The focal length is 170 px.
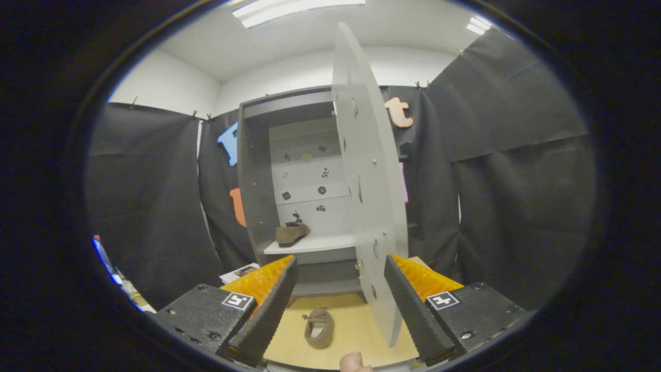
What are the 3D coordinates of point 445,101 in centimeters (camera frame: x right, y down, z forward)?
(72.1, -62.6, 78.2)

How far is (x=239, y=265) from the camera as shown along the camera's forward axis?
0.956m

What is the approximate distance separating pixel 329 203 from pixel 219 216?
2.523 feet

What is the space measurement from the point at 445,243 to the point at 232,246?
4.766 ft

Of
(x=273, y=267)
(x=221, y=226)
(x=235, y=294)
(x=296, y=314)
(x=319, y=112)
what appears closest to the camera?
(x=235, y=294)

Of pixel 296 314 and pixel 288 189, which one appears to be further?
pixel 288 189

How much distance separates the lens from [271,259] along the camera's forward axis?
61.4 cm

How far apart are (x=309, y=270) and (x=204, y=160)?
107.7 cm

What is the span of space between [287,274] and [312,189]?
718 mm

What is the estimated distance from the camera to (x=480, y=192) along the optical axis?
70.9 cm

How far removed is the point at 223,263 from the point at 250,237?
801 millimetres

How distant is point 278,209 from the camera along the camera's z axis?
822mm

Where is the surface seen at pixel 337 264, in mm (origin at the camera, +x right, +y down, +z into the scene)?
(31, 429, 742)

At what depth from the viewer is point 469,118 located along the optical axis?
637 mm

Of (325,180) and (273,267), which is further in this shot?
(325,180)

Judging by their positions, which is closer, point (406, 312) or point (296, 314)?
point (406, 312)

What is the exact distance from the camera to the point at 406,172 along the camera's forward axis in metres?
0.996

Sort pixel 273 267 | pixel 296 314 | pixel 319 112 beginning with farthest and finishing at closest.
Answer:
pixel 319 112 → pixel 296 314 → pixel 273 267

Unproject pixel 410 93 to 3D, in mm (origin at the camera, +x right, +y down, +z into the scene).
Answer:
(568, -783, 982)

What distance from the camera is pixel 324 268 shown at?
0.727 m

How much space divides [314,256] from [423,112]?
1.226 meters

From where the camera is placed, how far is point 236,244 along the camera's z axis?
960 millimetres

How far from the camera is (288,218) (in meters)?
0.818
